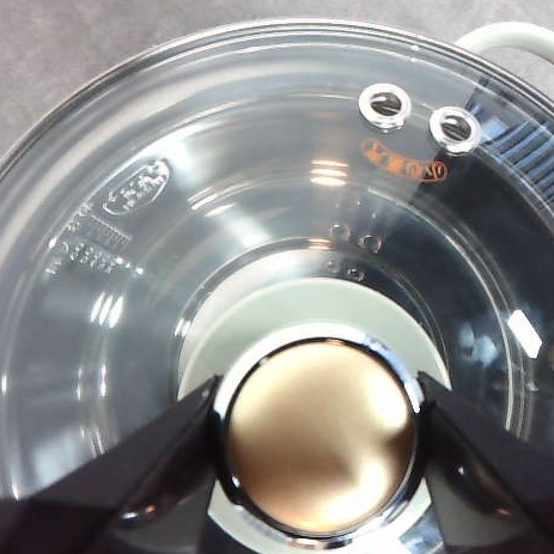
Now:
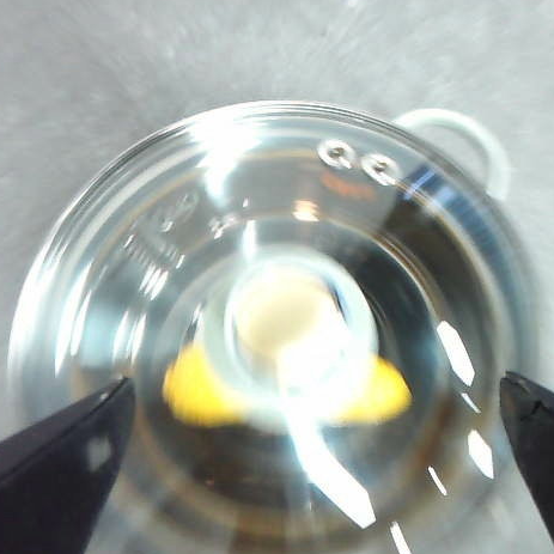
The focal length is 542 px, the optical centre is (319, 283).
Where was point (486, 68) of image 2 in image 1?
out of view
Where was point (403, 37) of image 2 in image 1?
out of view
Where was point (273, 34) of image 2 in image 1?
out of view
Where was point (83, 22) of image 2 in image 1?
out of view
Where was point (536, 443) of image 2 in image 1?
on the gripper
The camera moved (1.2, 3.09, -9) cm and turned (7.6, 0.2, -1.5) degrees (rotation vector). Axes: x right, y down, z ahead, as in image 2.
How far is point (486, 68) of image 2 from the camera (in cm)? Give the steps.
In image 1: out of view, so can't triangulate
Estimated depth: about 44.4 cm
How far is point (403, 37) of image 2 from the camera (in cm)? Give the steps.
In image 1: out of view, so can't triangulate
Estimated depth: about 44.7 cm
